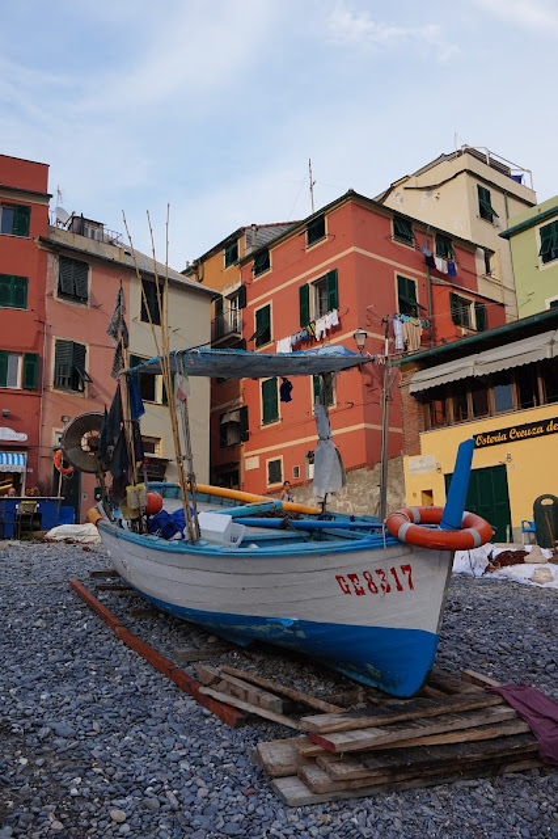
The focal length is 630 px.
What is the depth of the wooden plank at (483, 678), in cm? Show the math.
Endpoints: (462, 671), (500, 686)
Real size ≈ 36.2 cm
Size in the image = √((500 - 462)² + (686 - 671)²) = 41 px
Distance = focal length × real size / size in the image = 630 × 36.2 / 41 = 556.2 cm
